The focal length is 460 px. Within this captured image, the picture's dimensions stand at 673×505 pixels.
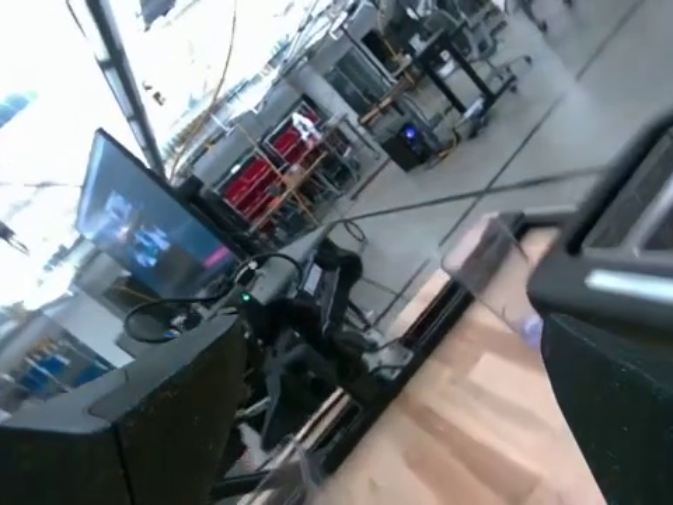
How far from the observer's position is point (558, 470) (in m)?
0.409

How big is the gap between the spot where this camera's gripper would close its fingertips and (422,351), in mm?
652

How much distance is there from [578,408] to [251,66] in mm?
4659

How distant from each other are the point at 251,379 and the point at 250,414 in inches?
1.52

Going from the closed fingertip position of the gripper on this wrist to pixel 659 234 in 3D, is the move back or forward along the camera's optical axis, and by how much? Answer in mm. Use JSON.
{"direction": "forward", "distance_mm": 196}

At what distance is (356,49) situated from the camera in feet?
14.207

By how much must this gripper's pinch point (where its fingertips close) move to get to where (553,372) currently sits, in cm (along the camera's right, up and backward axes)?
(3.4, -0.8, 1.0)

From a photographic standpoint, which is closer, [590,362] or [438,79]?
[590,362]

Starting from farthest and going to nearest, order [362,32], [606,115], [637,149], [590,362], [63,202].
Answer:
[362,32]
[63,202]
[606,115]
[637,149]
[590,362]

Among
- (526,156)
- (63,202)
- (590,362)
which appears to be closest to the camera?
(590,362)

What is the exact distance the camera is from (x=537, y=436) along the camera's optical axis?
45.4cm

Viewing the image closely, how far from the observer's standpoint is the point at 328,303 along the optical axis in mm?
734

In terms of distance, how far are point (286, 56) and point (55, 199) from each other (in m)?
2.376

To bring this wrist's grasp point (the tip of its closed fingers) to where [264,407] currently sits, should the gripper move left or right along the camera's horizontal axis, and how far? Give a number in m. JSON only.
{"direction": "left", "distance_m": 0.095}

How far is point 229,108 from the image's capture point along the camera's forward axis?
436.6cm

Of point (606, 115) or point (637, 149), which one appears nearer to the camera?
point (637, 149)

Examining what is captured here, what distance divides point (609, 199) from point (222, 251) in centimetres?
89.9

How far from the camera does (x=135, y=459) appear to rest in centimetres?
6.4

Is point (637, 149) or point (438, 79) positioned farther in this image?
point (438, 79)

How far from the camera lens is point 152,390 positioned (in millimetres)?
69

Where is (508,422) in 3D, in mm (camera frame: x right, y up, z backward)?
(192, -190, -498)

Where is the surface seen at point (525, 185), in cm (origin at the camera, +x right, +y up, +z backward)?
(111.6, 39.3, -264.8)

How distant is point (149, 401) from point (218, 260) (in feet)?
3.642

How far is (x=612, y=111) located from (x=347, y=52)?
2.641m

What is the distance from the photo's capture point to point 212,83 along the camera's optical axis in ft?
13.563

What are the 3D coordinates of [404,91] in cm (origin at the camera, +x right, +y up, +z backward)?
(61.9, 145.1, -409.8)

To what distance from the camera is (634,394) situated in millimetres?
73
